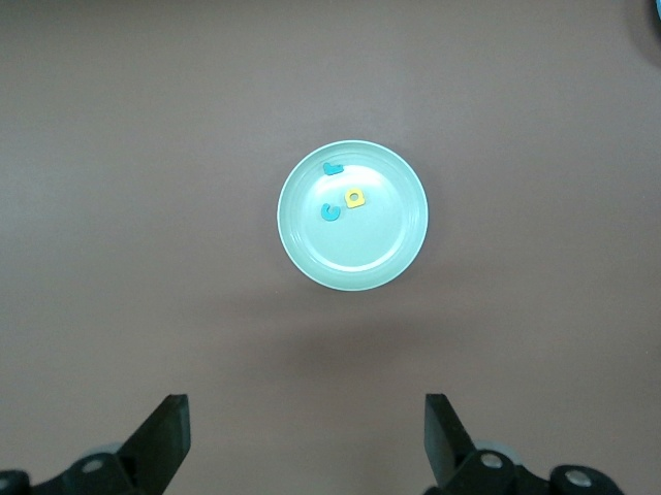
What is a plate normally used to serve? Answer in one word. Food
What's the camera's distance to the green plate at pixel (x=362, y=253)? Around 55.2 cm
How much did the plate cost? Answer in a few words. Can't tell from the photo.
need distance the green plate at pixel (x=362, y=253) to the surface at (x=452, y=302) Around 14.7 cm
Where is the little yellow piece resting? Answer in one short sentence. The yellow piece is on the plate.
